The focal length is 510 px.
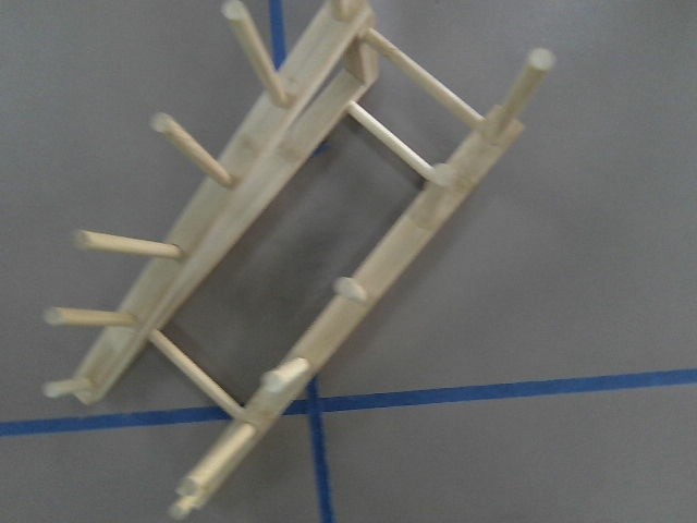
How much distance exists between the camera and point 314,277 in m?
0.36

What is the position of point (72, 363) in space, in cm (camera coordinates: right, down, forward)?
(-19.7, 7.1, 36.1)

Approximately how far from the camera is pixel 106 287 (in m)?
0.36

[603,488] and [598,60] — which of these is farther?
[598,60]

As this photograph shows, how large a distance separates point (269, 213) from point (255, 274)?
45 millimetres

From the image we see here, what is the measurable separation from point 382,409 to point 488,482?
8.4cm

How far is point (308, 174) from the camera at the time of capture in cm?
36.5

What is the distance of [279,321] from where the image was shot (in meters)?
0.36

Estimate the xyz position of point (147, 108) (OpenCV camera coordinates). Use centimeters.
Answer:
(-15.0, -11.6, 37.7)

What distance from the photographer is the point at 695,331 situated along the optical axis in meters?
0.34

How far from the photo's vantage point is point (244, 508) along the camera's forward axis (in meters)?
0.34

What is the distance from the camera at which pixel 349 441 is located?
345 millimetres

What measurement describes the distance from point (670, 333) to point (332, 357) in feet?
0.75

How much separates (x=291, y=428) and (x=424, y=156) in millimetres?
211

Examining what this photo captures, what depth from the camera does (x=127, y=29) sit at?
15.10 inches

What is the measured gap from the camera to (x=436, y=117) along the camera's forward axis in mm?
360

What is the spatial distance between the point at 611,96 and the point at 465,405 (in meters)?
0.24

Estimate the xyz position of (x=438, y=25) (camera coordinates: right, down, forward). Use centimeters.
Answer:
(6.5, -17.3, 36.7)

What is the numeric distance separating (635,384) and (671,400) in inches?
1.02
